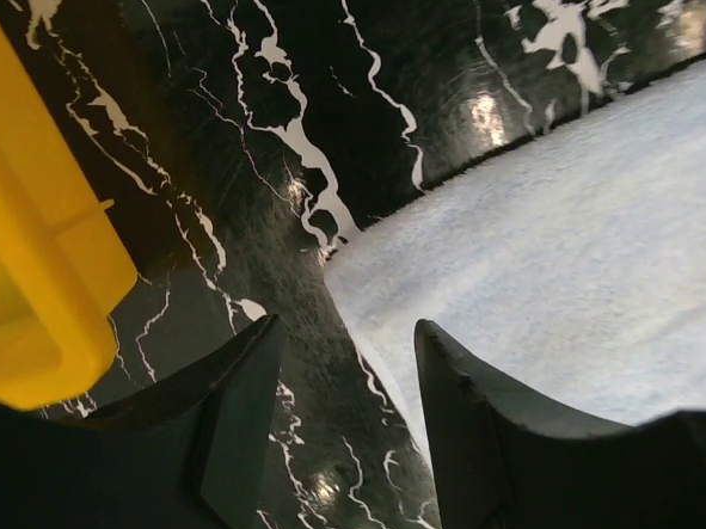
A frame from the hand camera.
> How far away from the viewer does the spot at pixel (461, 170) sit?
17.6 cm.
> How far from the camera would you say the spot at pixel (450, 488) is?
9.5 cm.
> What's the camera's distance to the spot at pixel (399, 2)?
15.5 cm.
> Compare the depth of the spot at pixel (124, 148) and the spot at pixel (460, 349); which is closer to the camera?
The spot at pixel (460, 349).
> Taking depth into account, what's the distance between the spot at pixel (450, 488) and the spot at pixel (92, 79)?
18.0 cm.
